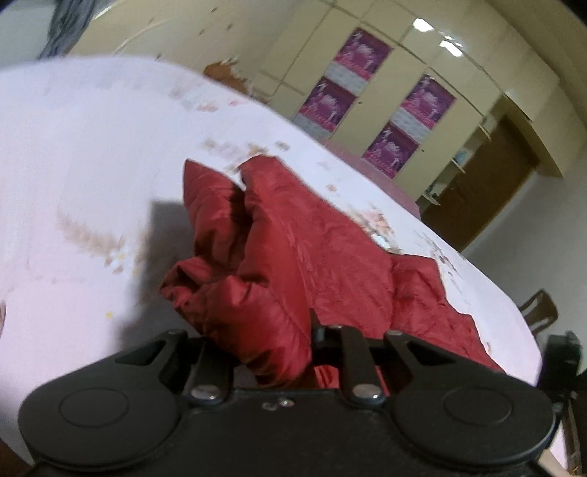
Q1. Distance of the surface at (x=137, y=230) from the lens, in metres?
A1. 0.235 m.

Q2. What's the distance to the surface at (x=88, y=78) from the camera position, in metres?
A2. 0.369 m.

Q3. Checking: how far is the surface at (x=239, y=142) from my camera right now, in metres?
A3. 0.502 m.

Q4. What's farther from the viewpoint: the surface at (x=331, y=230) or the surface at (x=240, y=159)?
A4. The surface at (x=240, y=159).

Q5. From the camera, how far is the surface at (x=88, y=210), in metres?
A5. 0.213 m.

Q6. What's the depth to the surface at (x=110, y=264), in metres?
A6. 0.197 m.

Q7. So how far is the surface at (x=137, y=230) from the surface at (x=88, y=210), in metres?
A7. 0.058 m.

